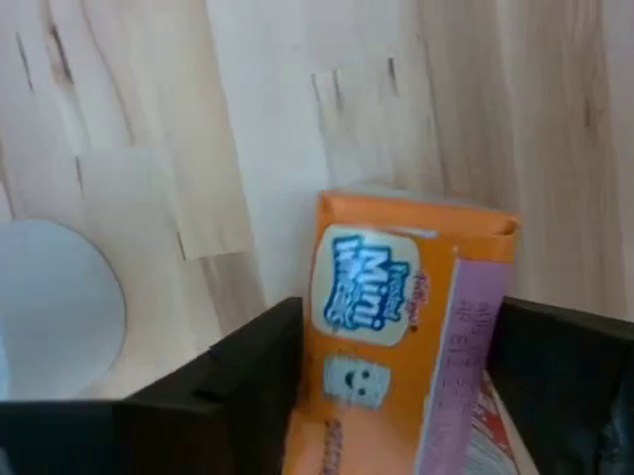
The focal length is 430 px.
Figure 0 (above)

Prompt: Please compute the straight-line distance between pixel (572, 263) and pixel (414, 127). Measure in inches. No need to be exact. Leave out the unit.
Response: 4

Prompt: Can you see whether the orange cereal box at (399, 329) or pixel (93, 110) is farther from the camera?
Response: pixel (93, 110)

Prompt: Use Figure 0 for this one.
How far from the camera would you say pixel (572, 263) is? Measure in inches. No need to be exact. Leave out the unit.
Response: 8

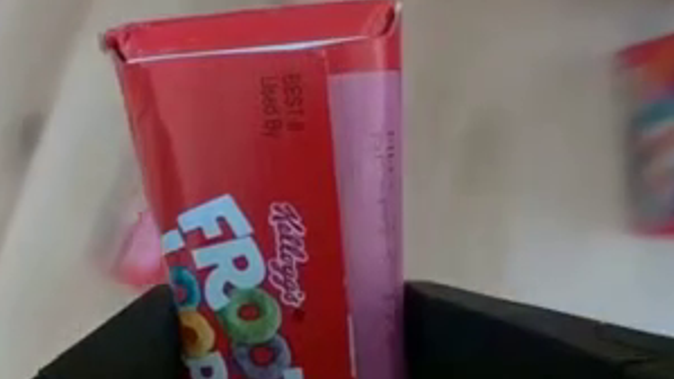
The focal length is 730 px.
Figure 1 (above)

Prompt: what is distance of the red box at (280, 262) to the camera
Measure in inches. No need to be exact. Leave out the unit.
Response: 4

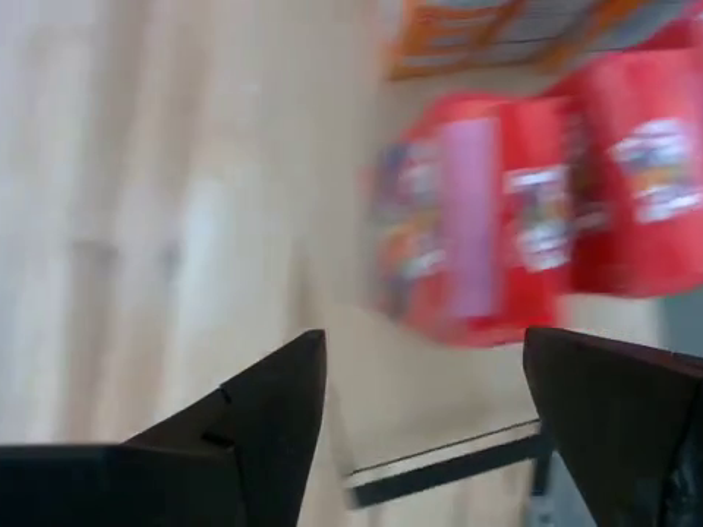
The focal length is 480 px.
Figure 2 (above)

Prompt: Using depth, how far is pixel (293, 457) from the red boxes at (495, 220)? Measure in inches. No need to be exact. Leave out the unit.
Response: 3

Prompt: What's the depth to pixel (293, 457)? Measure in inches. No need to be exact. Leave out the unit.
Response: 3

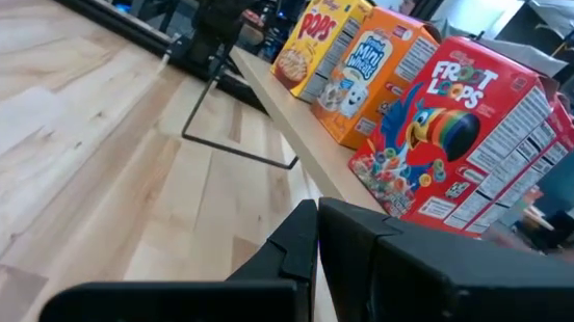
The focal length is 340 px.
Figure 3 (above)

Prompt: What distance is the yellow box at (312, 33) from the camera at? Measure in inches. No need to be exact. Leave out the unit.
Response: 15

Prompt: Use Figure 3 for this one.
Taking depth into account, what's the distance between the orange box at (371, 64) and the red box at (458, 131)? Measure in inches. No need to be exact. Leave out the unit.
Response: 5

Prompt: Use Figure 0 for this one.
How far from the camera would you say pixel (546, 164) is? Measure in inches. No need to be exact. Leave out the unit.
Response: 8

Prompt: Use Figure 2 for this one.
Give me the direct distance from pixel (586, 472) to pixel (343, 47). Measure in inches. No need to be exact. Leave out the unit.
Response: 10

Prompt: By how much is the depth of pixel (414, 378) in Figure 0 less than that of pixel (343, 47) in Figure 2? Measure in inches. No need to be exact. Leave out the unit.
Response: 7

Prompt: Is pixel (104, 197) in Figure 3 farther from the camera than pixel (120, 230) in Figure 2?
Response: no

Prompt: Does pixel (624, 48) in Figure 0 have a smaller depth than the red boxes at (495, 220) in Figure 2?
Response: no

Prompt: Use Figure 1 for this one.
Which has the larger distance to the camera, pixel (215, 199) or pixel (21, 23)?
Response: pixel (21, 23)

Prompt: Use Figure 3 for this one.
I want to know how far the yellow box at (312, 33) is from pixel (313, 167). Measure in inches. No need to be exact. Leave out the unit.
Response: 8

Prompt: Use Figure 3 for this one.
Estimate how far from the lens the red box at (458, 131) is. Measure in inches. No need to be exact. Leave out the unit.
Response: 9

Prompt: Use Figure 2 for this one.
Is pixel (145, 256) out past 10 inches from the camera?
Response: yes

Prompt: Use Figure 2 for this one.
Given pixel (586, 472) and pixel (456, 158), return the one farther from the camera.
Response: pixel (456, 158)

